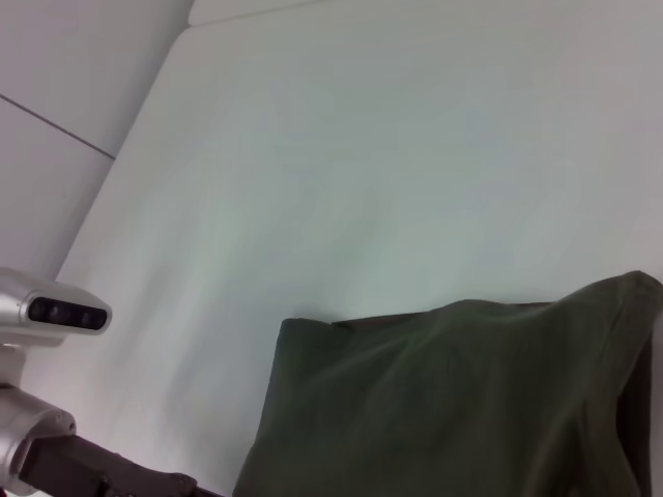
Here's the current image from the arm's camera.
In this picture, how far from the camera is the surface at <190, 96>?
It's 0.752 meters away.
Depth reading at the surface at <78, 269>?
About 0.780 meters.
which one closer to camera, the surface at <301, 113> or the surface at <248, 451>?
That would be the surface at <248, 451>.
